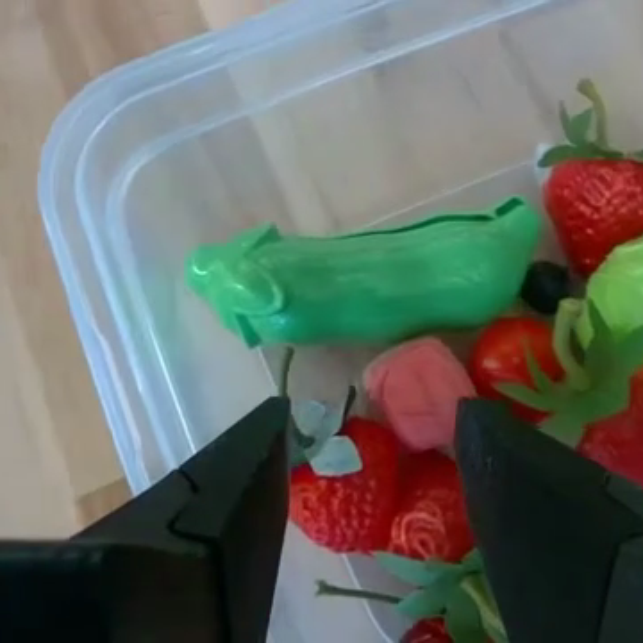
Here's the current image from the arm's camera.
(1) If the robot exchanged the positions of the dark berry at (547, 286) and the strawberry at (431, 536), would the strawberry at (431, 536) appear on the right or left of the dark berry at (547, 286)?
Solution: Right
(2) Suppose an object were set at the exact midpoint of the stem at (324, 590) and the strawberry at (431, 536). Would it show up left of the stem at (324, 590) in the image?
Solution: No
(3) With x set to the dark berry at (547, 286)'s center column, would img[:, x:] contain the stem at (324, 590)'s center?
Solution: No
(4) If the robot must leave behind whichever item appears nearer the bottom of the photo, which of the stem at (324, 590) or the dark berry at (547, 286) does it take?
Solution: The dark berry
